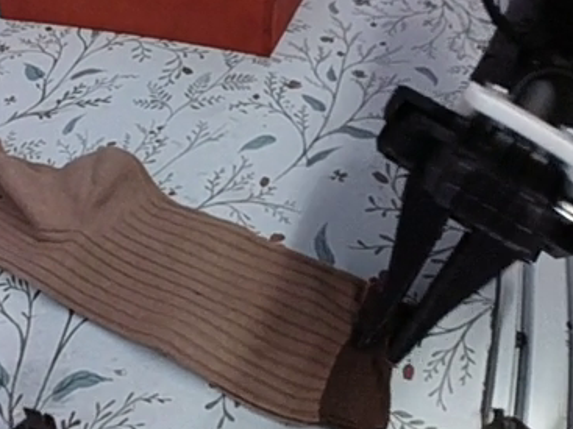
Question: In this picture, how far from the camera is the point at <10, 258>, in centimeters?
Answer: 23.7 cm.

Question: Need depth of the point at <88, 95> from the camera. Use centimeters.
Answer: 35.2 cm.

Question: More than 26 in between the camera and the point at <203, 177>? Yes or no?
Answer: No.

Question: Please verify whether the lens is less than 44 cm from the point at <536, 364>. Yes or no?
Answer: Yes.

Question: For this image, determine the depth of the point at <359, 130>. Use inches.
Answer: 13.7 in.

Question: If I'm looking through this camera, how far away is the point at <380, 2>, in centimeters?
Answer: 50.1 cm.

